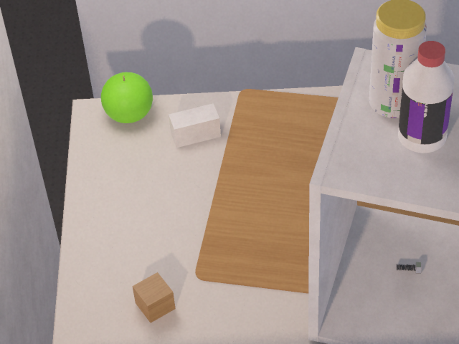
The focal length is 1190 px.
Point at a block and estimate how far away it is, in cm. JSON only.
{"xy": [194, 125], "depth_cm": 186.7}
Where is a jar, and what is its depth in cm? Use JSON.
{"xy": [394, 52], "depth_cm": 136.6}
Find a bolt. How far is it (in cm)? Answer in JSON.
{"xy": [411, 267], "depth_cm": 168.3}
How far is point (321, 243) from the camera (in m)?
1.487
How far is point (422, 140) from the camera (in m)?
1.398
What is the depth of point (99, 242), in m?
1.772
